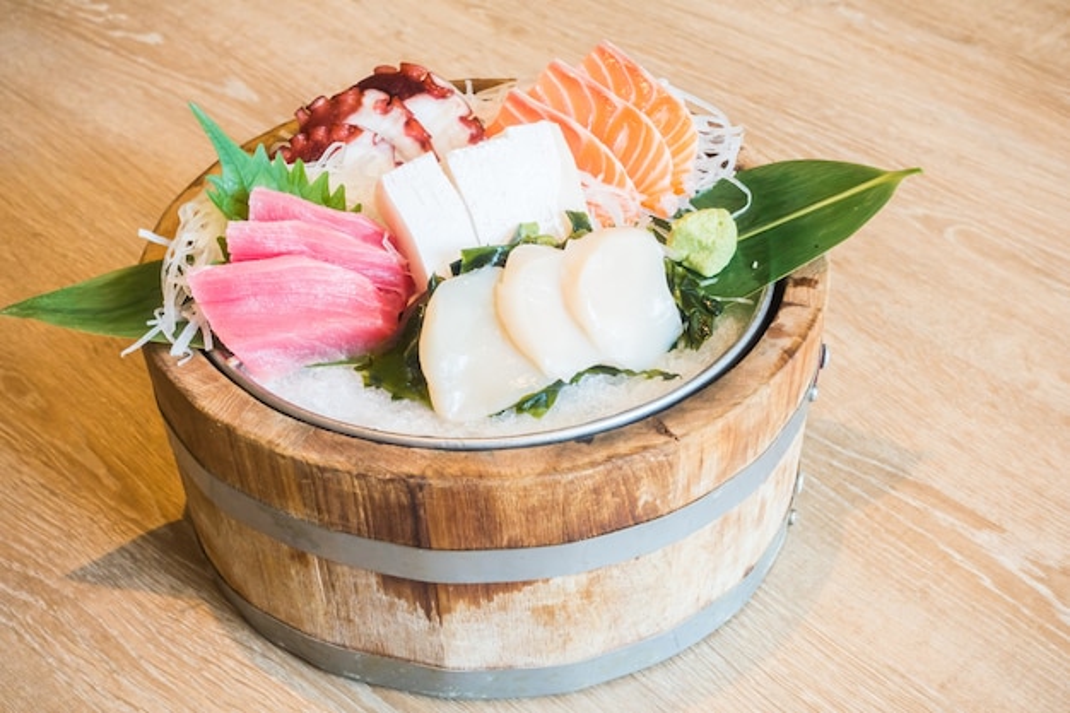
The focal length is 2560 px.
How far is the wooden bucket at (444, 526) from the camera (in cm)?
85.4
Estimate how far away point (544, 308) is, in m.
0.86
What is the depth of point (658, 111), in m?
0.95
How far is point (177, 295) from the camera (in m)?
0.89
